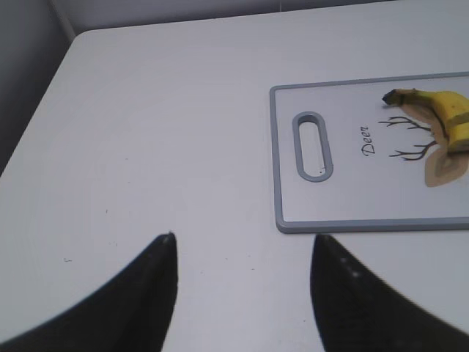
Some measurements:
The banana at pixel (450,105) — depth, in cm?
41.0 centimeters.

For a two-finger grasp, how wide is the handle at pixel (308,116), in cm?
4.0 centimeters.

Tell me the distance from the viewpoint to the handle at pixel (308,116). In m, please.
0.463 meters.

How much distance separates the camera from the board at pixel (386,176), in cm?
39.1 centimeters.

